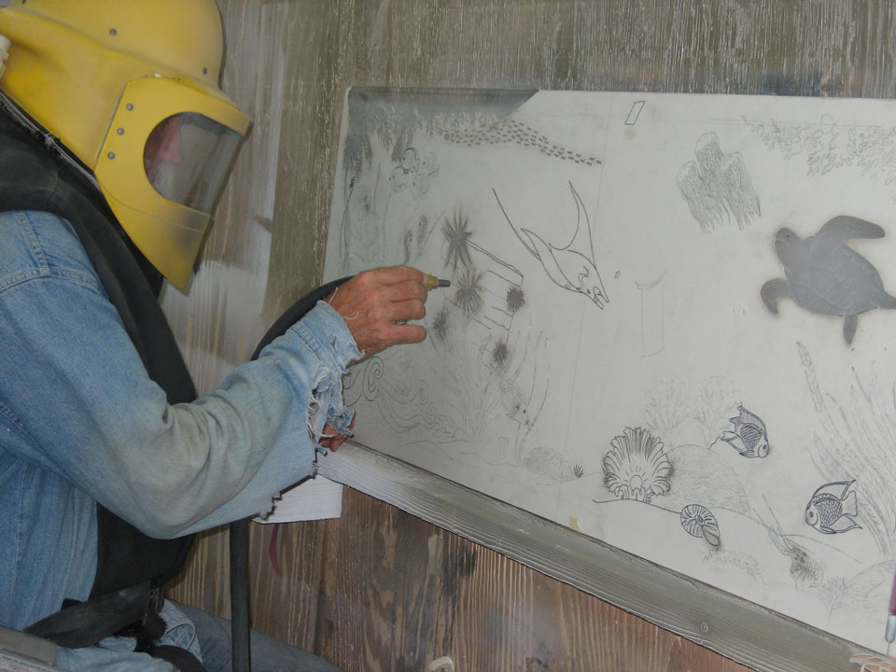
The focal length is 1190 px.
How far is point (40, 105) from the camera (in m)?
1.334
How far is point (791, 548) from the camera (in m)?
1.194
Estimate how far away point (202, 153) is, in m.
1.462
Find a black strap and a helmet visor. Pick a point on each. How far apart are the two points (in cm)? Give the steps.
Black strap: at (94, 618), depth ≈ 135.9 cm
Helmet visor: at (189, 159), depth ≈ 144.6 cm
Offset in the image plane ≈ 54.3 cm
Depth offset = 144.6 - 135.9 = 8.7 cm
Distance = √(offset in the image plane² + depth offset²) = √(54.3² + 8.7²) = 55.0 cm
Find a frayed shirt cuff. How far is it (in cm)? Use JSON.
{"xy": [327, 371], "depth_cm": 136.6}
